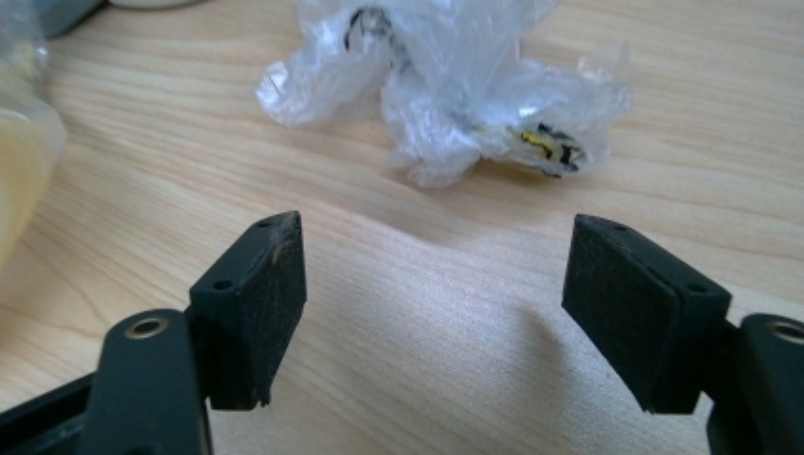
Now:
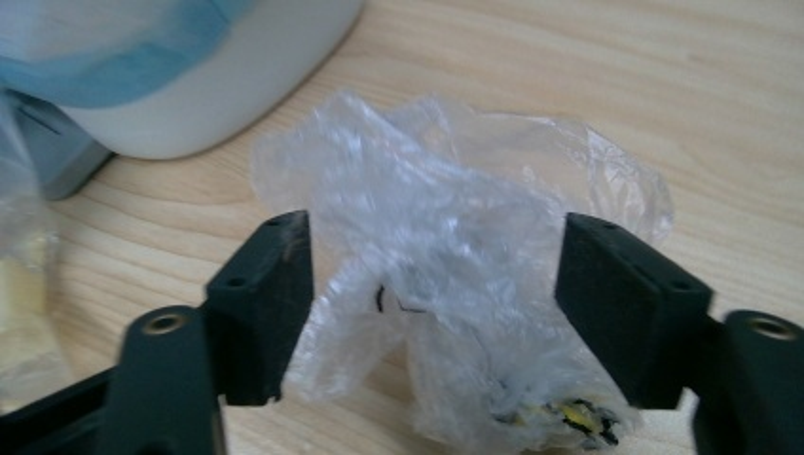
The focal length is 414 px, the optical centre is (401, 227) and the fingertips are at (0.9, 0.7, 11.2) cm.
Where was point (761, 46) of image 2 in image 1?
out of view
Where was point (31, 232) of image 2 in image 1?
[21, 43]
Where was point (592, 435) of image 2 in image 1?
[553, 158]
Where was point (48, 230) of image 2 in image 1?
[38, 46]
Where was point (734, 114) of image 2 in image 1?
out of view
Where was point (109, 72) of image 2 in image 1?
out of view
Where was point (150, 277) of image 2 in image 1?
[139, 92]
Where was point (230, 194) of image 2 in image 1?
[219, 32]
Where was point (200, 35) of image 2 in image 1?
out of view
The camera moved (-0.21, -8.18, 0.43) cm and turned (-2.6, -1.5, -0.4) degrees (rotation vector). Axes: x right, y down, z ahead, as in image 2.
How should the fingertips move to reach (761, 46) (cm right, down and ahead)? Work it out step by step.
Match in image 1: out of view, so can't triangulate
Depth: about 20.8 cm
Right of the camera: about 18.3 cm
Down from the camera: about -9.2 cm
From the fingertips = (right, down, depth) - fingertips = (18.3, -9.2, 20.8) - (0.9, 0.7, 11.2) = (17.4, -9.9, 9.6) cm
Between the fingers? no
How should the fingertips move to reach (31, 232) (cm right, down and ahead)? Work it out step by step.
Match in image 1: (21, 43)
Lens distortion: small
Without the rotation = (21, 43) rotated by (2.6, 1.5, 0.4) degrees = (34, 22)
Shift in y = 22 - 232 = -210 px
Pixels from centre = 22 - 227 = -205 px
Depth = (focal length * move down - pixels from centre * move ahead) / shift = (414 * (-8.18) - (-205) * 0.43) / (-210) = (-3386.52 - (-88.15)) / (-210) = -3298.37 / (-210) = 15.7 cm
Right of the camera: about -14.2 cm
Down from the camera: about 0.2 cm
From the fingertips = (right, down, depth) - fingertips = (-14.2, 0.2, 15.7) - (0.9, 0.7, 11.2) = (-15.1, -0.5, 4.5) cm
Between the fingers? no
